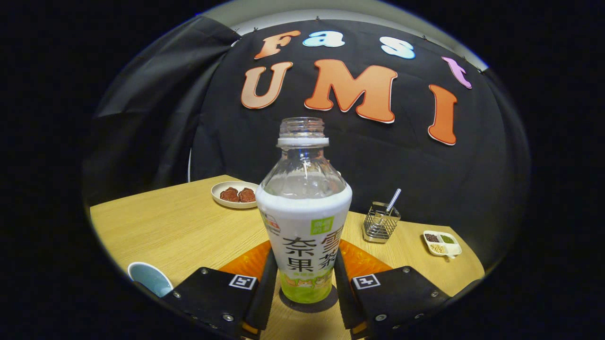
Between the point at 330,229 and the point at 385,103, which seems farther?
the point at 385,103

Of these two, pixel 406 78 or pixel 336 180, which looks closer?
pixel 336 180

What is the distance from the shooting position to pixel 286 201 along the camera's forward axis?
74mm

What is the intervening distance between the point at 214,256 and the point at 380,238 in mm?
347

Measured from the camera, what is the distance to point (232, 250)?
0.782 feet

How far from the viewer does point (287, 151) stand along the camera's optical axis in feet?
0.282

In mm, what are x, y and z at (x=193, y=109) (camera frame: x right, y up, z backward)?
(-725, 486, -701)

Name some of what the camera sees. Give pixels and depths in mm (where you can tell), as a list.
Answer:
- wire holder [381,222]
- small divided dish [442,242]
- wooden table [189,226]: 267 mm
- light blue cup [150,279]
- orange coaster [246,262]: 92 mm
- small white dish [235,193]: 479 mm

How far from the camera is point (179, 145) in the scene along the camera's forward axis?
70.3 centimetres

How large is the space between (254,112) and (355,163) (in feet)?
1.694

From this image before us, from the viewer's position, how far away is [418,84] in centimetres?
35.9

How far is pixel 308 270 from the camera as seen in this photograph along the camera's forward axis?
0.306 ft

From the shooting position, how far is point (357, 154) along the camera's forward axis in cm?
49.7

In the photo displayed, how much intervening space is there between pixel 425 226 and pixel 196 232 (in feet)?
2.169

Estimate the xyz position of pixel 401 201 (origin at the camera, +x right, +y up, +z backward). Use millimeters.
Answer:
(338, -106, -473)

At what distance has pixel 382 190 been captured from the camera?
48.9 cm

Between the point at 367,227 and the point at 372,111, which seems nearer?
the point at 367,227

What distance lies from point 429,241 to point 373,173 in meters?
0.317
